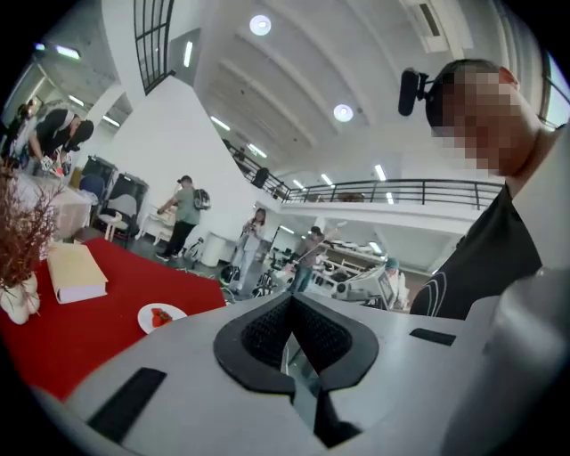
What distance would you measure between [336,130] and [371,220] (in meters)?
4.04

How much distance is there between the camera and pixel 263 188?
17.576ft

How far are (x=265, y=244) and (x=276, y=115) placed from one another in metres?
5.94

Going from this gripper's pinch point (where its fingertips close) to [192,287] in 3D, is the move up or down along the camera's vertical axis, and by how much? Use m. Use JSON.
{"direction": "down", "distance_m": 0.220}

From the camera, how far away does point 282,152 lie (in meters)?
6.61

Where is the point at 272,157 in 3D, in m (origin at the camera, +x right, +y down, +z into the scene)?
(-0.953, -3.971, 7.146)

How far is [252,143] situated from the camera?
6.56 metres

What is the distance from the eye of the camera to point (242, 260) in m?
2.39

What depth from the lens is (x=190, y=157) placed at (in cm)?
233.9

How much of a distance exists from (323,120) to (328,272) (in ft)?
17.47

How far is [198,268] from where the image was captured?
2.17 meters

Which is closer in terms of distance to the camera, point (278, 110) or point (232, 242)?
point (232, 242)

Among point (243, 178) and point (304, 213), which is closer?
point (243, 178)

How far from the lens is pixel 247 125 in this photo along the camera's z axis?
5.42m

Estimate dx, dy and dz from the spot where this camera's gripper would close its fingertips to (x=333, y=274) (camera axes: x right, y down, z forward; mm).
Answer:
(1103, 1143, 3048)

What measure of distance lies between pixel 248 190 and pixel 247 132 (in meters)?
4.67

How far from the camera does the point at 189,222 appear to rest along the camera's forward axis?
1990 millimetres

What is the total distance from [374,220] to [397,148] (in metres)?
3.08

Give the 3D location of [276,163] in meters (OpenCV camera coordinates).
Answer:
(-0.731, -3.777, 7.564)

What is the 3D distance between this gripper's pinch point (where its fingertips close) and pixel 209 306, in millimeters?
525

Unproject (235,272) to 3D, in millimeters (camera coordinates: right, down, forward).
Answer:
(-890, 760, 2106)

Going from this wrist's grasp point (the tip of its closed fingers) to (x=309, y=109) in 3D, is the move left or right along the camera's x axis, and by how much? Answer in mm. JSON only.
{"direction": "right", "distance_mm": 757}

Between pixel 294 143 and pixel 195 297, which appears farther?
pixel 294 143

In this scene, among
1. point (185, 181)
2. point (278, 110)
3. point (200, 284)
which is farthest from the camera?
point (278, 110)

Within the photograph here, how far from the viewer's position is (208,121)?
2437 mm

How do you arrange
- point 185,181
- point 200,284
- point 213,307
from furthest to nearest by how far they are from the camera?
point 185,181, point 200,284, point 213,307

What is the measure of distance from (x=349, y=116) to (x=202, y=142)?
3722mm
